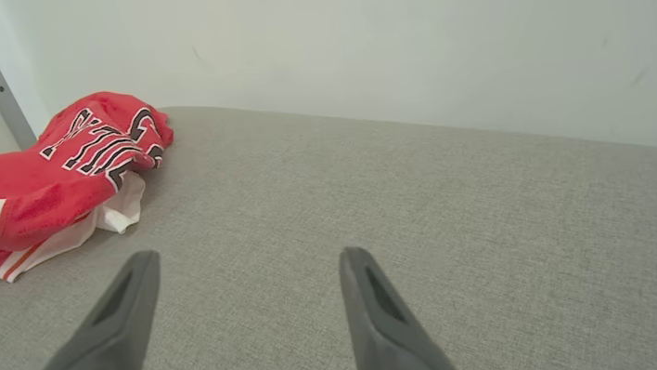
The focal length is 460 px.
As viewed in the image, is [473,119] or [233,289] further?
[473,119]

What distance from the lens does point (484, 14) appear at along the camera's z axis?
53.8cm

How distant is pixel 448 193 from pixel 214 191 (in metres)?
0.179

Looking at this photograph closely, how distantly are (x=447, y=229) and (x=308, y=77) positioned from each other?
0.445 meters

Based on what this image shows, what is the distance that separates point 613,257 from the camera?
251 mm

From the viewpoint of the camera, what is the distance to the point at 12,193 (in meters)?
0.346

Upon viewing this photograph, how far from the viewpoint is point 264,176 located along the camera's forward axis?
378 millimetres

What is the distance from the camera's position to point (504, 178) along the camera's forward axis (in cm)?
33.2

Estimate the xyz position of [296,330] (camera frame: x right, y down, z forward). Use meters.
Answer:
(-0.017, 0.076, 0.232)

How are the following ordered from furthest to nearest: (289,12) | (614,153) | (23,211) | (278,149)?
(289,12) > (278,149) > (614,153) > (23,211)

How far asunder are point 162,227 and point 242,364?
0.504 ft

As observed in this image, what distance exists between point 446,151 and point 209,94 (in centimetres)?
52.5

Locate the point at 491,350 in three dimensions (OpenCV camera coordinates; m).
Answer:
(0.074, 0.075, 0.209)

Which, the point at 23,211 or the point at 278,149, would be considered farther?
the point at 278,149

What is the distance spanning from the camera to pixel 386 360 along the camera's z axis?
8.0cm

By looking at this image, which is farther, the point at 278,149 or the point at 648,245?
the point at 278,149

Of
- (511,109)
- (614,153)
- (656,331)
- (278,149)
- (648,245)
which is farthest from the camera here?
(511,109)

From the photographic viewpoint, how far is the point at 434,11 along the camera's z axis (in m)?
0.561

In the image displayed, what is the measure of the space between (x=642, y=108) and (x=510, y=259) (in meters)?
0.352

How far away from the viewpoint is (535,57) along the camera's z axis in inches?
21.02

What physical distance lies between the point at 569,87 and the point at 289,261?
1.326 feet

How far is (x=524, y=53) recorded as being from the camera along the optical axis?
537mm

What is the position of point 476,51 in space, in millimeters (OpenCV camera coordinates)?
(163, -148, 560)
